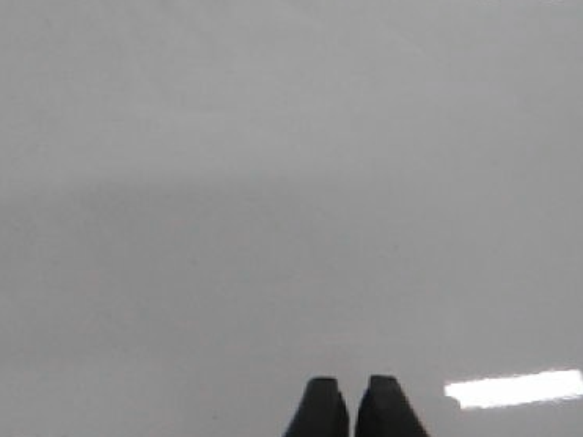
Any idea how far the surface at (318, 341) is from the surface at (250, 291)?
1.7cm
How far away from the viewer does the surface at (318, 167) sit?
16.0cm
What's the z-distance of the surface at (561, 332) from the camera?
14.9cm
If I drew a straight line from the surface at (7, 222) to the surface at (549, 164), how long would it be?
11.4cm
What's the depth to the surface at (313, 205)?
16.0cm
